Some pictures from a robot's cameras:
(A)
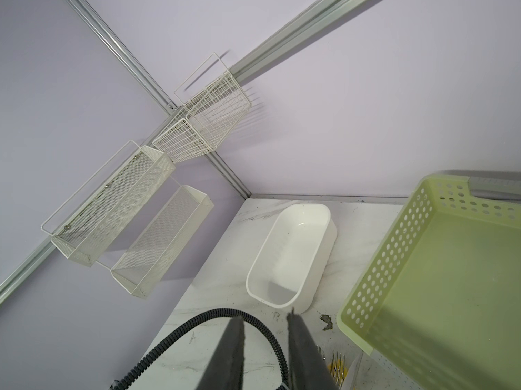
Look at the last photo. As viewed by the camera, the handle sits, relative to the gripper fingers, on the right.
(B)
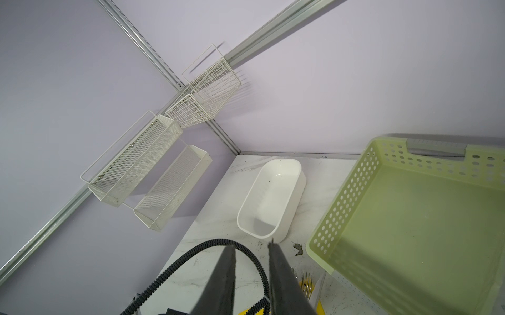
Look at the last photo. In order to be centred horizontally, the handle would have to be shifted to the left.
